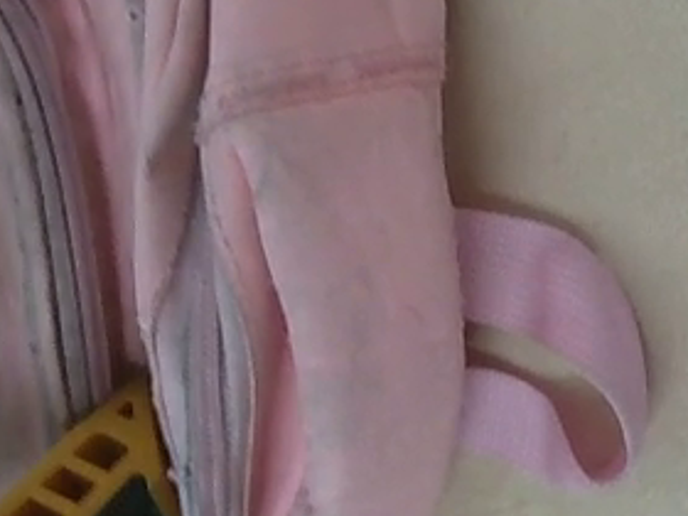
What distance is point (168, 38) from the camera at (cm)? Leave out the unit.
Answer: 19
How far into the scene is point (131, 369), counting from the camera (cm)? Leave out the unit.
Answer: 26
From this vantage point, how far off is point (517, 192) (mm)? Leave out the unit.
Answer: 209
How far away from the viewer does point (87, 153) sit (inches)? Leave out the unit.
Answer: 9
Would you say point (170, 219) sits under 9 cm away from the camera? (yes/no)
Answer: no
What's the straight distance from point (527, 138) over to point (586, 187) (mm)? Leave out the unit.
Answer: 17
